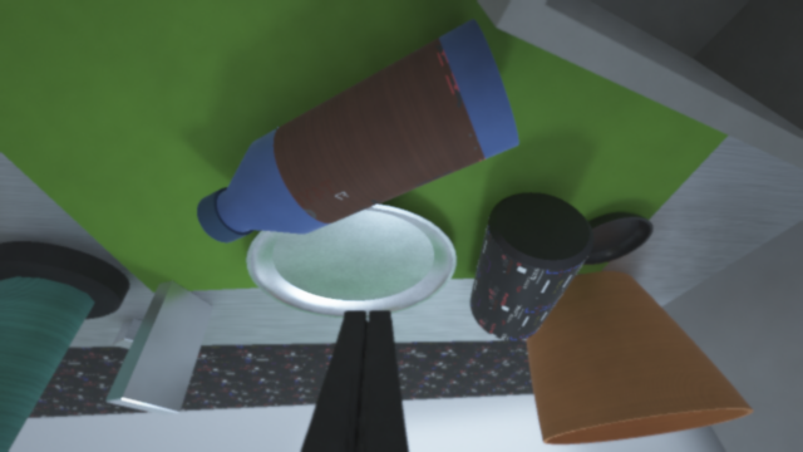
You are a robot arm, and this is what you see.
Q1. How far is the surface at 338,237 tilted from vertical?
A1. Around 90°.

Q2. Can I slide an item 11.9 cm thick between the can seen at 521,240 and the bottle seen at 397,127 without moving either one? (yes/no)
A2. No.

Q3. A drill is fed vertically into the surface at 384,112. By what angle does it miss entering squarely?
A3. Around 52°.

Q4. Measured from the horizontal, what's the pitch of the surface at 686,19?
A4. Around 0°.

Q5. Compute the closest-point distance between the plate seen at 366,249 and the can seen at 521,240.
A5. Around 1.8 cm.

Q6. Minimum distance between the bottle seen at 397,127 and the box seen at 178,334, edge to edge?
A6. Around 13.4 cm.

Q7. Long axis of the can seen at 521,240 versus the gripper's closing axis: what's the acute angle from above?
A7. Around 87°.

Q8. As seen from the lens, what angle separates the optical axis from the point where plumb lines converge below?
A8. Around 50°.

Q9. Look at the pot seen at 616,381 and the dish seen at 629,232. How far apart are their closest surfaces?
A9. Around 3.5 cm.

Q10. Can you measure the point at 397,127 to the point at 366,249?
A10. Around 15.3 cm.

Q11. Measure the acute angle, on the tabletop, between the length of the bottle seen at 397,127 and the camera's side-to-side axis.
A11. Around 27°.

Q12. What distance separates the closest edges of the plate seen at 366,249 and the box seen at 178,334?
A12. Around 7.4 cm.

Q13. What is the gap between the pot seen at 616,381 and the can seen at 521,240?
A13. Around 3.5 cm.

